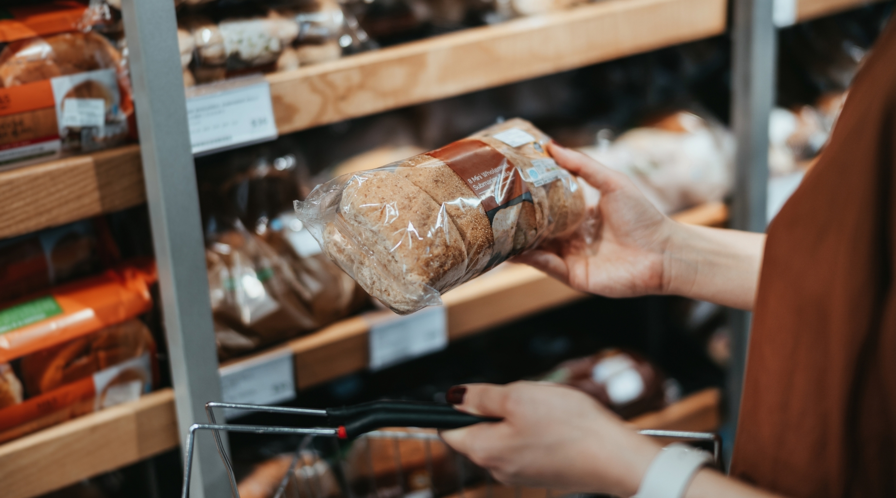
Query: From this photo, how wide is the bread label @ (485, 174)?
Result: roughly 0.062 metres
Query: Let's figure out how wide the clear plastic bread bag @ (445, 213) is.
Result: roughly 0.105 metres
